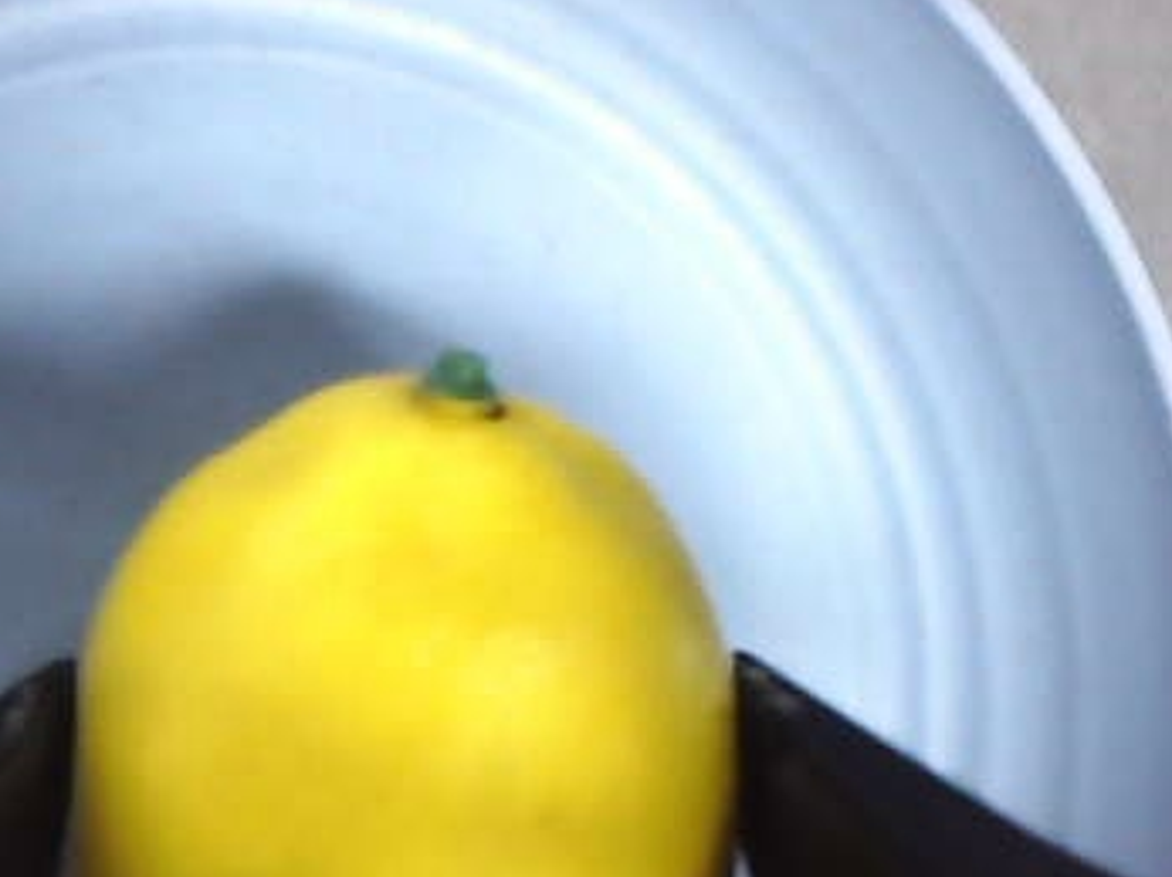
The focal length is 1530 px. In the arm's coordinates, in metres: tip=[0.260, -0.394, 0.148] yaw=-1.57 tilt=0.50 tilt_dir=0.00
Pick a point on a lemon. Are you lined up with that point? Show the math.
Lemon: pixel (411, 760)
Spot straight below the gripper: (400, 709)
Gap right in the picture ≈ 0.000 m
Gap up in the picture ≈ -0.002 m
Picture right, in the arm's axes = (cos(yaw), sin(yaw)) = (cos(-1.57), sin(-1.57)) = (0.001, -1.000)
Picture up, in the arm's axes = (-sin(yaw), cos(yaw)) = (1.000, 0.001)
Move = gap right · picture right + gap up · picture up = 0.000 · (0.001, -1.000) + (-0.002) · (1.000, 0.001) = (-0.002, 0.000) m
Target = tip + move = (0.260, -0.394) + (-0.002, 0.000) = (0.258, -0.394) m
Length of the move = √((-0.002)² + 0.000²) = 0.002 m
Lined up (within 0.02 m)? 0.002 < 0.02, so yes
